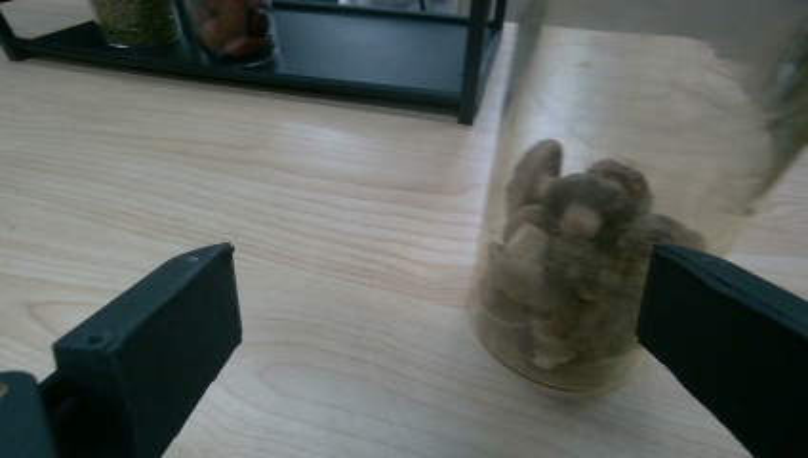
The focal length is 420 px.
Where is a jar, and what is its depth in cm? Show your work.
Position in the image: (227, 23)
Opposite edges: (191, 33), (271, 33)
Size in the image = 271 − 191 = 80 px
True size ≈ 6.0 cm
Depth = focal length × true size / size in the image = 420 × 6.0 / 80 = 31.5 cm
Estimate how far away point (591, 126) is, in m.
0.088
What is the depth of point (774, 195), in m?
0.218
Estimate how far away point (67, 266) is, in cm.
17.2
